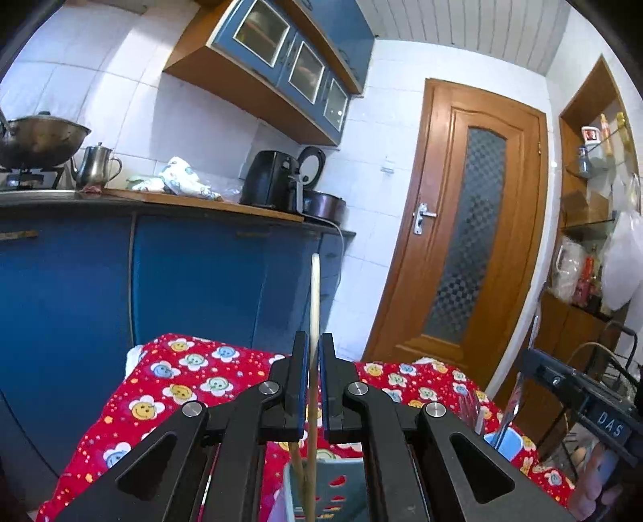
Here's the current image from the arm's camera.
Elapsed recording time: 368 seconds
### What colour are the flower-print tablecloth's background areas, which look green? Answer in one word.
Red

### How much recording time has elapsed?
368 seconds

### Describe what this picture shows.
A tilted view of a kitchen with blue cabinets, a wooden door with a glass panel, and a table with a red flowered cloth, where black gripper jaws are around a long thin wooden stick above a slotted basket.

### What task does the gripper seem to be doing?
Handling a thin wooden stick at a basket

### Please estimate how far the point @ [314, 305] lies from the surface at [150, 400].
approx. 23.2 centimetres

